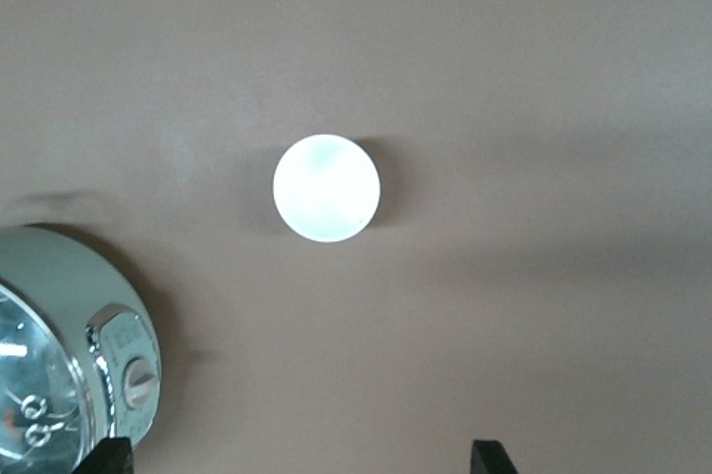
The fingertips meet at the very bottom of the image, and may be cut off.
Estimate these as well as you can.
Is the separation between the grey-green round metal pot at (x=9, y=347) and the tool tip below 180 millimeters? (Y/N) N
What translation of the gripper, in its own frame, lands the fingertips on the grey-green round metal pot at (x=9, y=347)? left by 272 millimeters, down by 46 millimeters and forward by 321 millimeters
